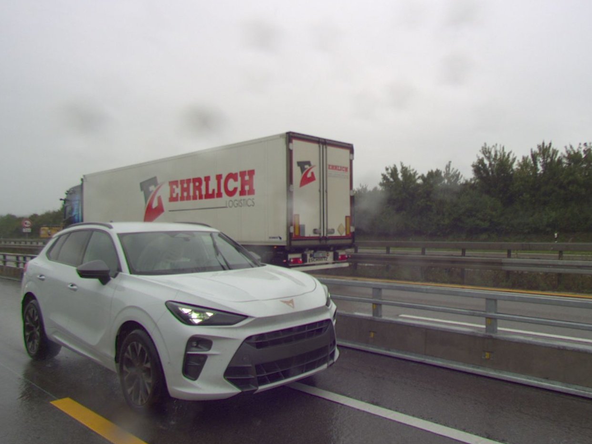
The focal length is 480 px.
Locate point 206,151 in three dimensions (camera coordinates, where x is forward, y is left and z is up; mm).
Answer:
(14911, 2687, 2112)

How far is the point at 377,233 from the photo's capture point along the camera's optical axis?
12.7 meters

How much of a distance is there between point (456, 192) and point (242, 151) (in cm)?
3244

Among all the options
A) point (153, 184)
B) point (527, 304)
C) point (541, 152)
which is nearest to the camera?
point (527, 304)

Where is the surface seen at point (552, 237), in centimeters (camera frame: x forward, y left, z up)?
(3417, -1928, -111)

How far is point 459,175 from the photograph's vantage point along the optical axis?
42.6 m

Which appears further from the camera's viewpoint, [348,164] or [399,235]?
[399,235]

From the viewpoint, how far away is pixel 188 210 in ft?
51.8

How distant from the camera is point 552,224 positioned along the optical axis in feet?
112

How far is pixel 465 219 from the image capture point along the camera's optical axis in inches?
1543

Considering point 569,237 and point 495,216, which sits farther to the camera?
point 495,216

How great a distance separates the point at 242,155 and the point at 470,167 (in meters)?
30.5

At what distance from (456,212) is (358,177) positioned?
30.9m

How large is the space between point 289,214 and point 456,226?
31676 mm

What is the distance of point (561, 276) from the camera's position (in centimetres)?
1189

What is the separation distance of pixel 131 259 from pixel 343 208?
5797 millimetres

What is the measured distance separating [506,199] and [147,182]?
3051 centimetres

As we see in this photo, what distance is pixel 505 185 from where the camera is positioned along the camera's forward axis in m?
37.9

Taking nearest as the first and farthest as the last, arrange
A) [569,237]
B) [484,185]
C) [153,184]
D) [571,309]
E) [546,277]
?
[571,309] < [546,277] < [153,184] < [569,237] < [484,185]

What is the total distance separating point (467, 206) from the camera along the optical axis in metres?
38.6

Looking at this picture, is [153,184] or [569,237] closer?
[153,184]

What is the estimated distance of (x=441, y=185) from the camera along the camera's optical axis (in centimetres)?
4383

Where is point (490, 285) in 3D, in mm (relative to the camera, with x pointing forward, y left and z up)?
(12435, -5263, -1669)
